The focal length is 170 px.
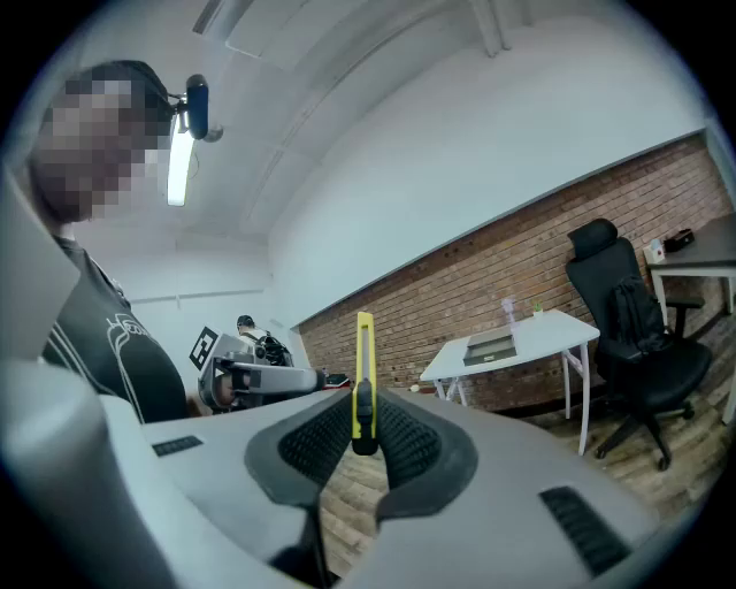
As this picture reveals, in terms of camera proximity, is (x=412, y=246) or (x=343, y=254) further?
(x=343, y=254)

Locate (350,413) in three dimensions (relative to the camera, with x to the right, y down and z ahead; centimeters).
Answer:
(-1.3, 7.7, 10.1)

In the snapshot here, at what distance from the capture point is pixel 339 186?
5.247ft

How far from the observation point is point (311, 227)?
1.90 meters

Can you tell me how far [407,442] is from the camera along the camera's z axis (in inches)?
2.69

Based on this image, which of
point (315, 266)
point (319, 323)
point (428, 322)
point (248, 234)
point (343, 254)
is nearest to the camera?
point (428, 322)

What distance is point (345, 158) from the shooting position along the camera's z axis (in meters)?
1.53

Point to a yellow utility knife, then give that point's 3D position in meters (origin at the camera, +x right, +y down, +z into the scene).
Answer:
(363,379), at (-0.004, 0.056, 0.111)

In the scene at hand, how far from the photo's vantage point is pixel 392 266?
132.8 cm

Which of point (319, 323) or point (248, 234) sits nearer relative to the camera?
point (319, 323)

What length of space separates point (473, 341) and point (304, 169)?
2480 millimetres

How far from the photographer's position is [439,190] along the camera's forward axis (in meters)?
1.06

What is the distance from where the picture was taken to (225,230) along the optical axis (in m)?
2.14

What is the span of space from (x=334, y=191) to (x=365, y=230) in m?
0.66

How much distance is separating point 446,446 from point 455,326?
1.31m

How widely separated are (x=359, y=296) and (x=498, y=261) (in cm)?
122.5

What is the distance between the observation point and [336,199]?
1.64 meters

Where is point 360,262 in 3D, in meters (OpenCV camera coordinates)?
(-0.078, -0.294, 1.513)
